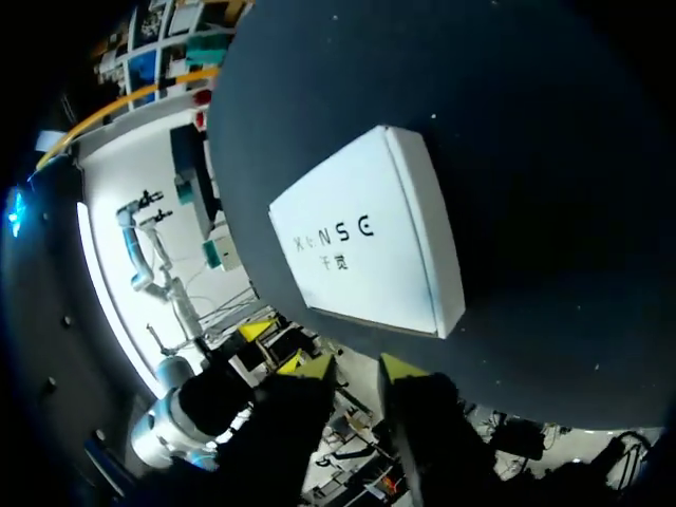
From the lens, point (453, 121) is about 10.7 cm away.
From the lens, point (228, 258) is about 247.8 cm away.
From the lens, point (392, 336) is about 25.5 cm away.
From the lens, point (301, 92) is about 18.2 cm away.
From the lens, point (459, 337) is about 18.1 cm away.
